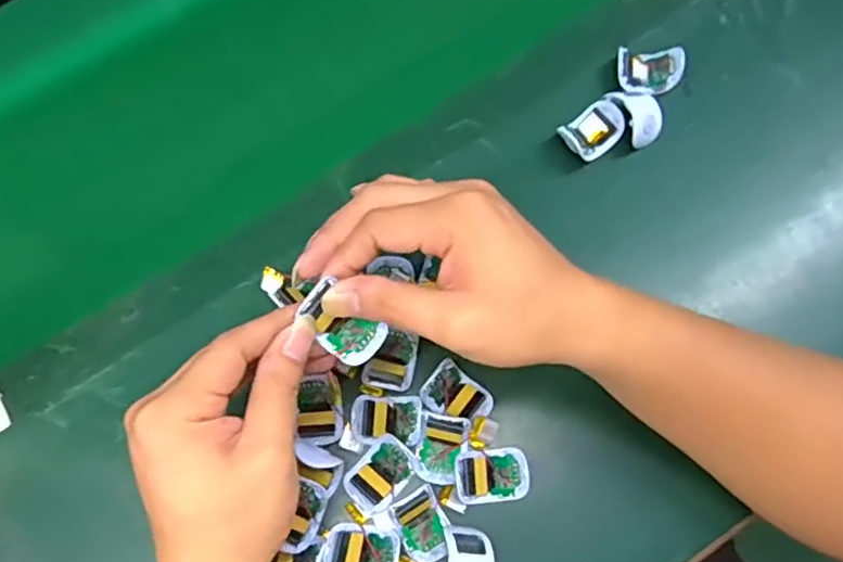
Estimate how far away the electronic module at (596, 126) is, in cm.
43.7
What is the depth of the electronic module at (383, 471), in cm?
37.9
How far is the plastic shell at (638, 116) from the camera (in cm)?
43.7
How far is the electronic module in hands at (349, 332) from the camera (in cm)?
31.6
